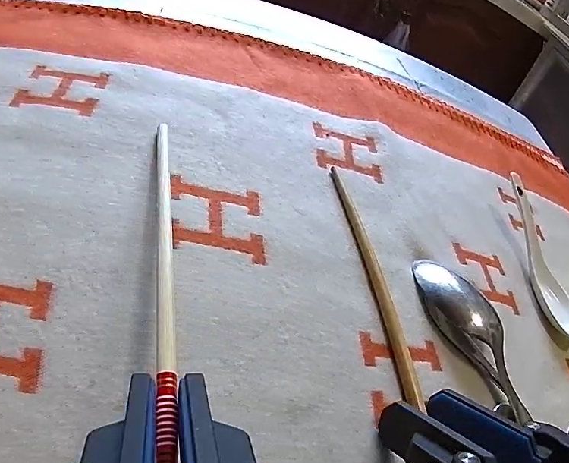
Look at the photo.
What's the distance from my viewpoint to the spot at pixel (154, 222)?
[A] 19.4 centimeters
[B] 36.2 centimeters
A
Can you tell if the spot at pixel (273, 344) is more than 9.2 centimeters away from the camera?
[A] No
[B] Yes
B
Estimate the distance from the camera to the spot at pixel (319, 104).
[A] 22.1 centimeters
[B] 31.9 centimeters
B
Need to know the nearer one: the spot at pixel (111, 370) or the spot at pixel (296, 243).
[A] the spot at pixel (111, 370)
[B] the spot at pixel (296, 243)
A
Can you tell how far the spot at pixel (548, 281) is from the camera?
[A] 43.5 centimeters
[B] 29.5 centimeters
B
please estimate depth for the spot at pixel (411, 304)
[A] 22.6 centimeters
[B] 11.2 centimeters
A
